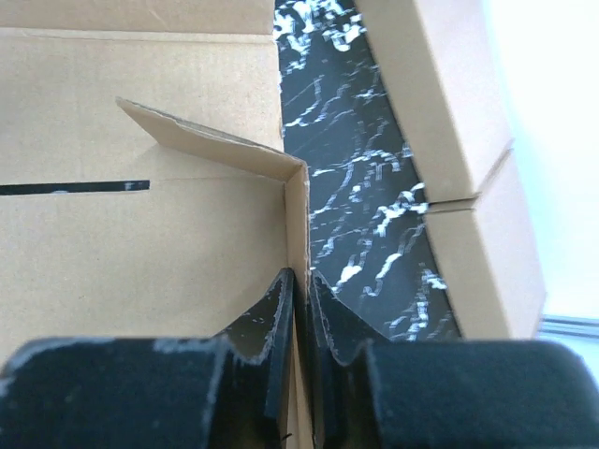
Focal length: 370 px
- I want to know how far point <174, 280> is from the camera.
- 16.6 centimeters
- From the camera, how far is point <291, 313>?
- 9.6 centimeters
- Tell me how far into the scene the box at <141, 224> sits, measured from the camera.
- 16.3 centimeters
